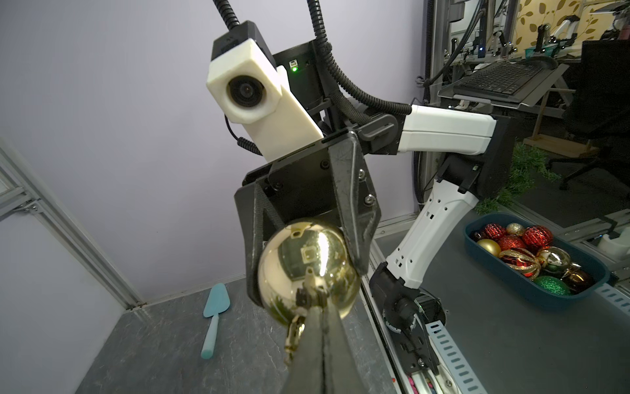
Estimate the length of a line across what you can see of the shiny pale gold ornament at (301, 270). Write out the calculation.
Actual size ≈ 4.6 cm
Edge pixels: (258, 277), (351, 264)
Size in pixels = √((351 - 258)² + (277 - 264)²) = 94 px
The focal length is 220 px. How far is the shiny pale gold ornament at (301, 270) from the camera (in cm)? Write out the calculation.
Depth = focal length × actual size / size in pixels = 220 × 4.6 / 94 = 10.8 cm
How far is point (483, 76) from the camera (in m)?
0.59
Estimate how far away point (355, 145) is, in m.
0.14
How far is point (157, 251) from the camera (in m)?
0.67
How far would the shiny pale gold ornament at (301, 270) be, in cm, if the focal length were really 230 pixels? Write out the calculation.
Depth = focal length × actual size / size in pixels = 230 × 4.6 / 94 = 11.3 cm
